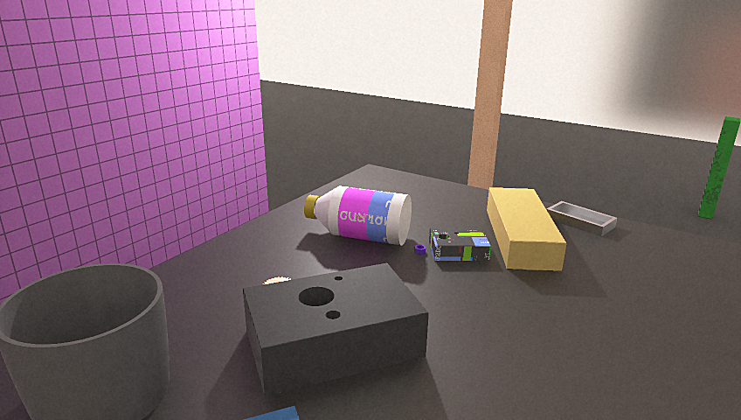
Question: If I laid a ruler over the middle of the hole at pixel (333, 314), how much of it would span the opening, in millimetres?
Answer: 13 mm.

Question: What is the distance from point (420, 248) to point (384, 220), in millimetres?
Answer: 56 mm.

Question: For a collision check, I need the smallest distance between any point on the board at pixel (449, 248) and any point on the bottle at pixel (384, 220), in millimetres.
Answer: 28 mm.

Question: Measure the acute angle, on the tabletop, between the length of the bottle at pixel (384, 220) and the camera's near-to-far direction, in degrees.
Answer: 72 deg.

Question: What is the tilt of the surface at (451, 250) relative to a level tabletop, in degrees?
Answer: 89 deg.

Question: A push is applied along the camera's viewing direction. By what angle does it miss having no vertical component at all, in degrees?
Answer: 23 deg.

